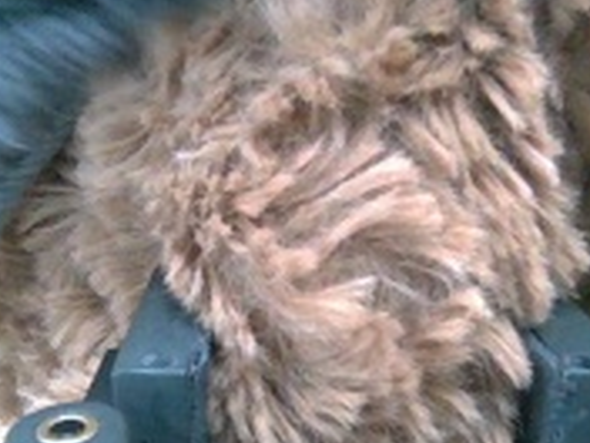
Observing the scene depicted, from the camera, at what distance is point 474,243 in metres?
0.076

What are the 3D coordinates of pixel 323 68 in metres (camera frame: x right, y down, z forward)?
(0.003, -0.016, 0.078)

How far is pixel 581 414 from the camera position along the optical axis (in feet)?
0.240

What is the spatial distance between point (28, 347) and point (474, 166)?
68mm

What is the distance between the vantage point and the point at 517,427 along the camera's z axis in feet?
0.258

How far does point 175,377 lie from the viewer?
2.78 inches

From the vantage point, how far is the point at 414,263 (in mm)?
76

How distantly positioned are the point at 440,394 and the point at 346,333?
0.48 inches

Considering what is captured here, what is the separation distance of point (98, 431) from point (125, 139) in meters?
0.035

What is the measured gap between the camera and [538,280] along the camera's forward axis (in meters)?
0.079

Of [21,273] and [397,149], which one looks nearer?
[397,149]

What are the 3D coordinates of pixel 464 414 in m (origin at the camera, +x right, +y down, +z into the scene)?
(0.018, 0.020, 0.076)

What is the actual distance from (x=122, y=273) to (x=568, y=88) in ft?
0.190

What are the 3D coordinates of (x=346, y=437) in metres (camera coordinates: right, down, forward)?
(0.005, 0.023, 0.075)

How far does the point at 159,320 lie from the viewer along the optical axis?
3.13 inches

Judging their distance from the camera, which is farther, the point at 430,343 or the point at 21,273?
the point at 21,273

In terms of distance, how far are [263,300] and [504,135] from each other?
31 mm

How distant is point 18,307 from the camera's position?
0.104 meters

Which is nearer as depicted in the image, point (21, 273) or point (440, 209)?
point (440, 209)

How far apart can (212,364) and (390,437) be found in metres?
0.020

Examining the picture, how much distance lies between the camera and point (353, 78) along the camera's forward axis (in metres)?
0.078
